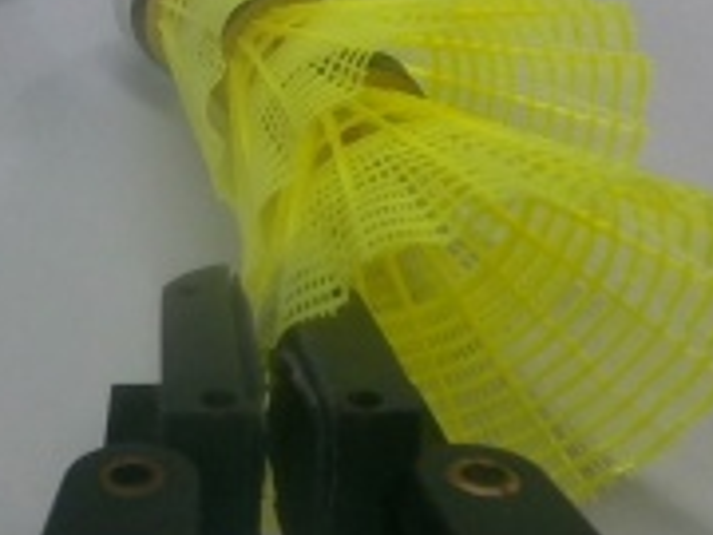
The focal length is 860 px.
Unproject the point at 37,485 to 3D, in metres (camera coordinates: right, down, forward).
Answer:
(-0.049, 0.034, 0.126)

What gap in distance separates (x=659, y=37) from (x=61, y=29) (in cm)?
13.5

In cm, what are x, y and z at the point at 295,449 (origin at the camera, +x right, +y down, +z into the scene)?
(-0.6, 1.7, 8.1)

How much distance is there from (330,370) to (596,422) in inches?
2.27

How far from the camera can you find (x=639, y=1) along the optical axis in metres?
0.212

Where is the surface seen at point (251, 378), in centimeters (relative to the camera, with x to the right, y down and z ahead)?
(-1.0, 1.0, 7.8)

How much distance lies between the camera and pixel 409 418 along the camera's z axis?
0.244 ft

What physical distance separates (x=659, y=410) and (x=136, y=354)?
0.079 metres

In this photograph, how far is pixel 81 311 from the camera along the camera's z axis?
14.8 centimetres

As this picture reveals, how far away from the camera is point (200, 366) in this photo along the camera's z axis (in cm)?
7.9

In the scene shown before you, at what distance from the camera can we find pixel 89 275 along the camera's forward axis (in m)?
0.153

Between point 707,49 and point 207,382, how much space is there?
0.161 m

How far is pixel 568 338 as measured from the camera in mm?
133

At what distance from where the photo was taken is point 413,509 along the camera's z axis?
2.76 inches

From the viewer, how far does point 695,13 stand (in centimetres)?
20.9

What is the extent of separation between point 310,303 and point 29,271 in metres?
0.082

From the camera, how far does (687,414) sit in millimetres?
127
